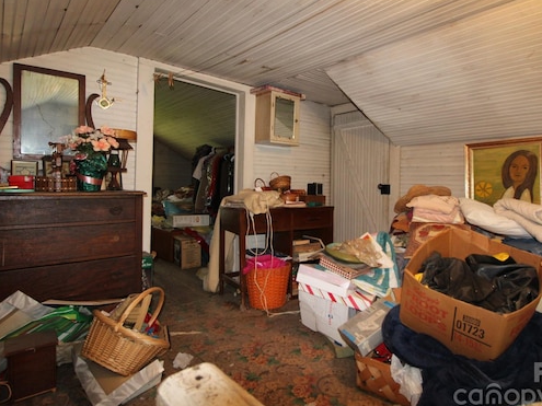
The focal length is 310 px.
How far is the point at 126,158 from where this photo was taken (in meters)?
2.80

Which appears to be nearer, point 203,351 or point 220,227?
point 203,351

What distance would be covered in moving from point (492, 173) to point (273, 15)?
2.41 meters

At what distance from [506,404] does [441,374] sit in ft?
0.79

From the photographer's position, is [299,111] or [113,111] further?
[299,111]

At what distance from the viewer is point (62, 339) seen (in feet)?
6.57

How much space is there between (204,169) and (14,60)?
2.66 m

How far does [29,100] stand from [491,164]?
3.99 m

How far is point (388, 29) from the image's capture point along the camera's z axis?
211 cm

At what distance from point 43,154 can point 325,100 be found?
3109 millimetres

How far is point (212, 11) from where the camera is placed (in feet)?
6.76

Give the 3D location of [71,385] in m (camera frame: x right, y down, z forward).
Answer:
(-1.08, 0.99, 1.82)

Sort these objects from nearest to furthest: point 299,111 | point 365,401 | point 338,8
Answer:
1. point 365,401
2. point 338,8
3. point 299,111

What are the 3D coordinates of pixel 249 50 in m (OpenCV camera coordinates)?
(-0.18, -1.32, 2.66)

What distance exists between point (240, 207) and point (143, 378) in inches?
58.6

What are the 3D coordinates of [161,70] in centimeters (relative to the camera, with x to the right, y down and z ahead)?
(-109, -134, 316)

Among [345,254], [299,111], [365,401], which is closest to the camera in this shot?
[365,401]

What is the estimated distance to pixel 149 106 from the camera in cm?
307

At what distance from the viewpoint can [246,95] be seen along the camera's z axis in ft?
12.1

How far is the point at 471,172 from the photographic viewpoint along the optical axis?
2902mm

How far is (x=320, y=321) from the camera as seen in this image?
7.37ft

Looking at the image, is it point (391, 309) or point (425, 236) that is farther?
point (425, 236)

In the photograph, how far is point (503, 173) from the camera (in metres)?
2.67
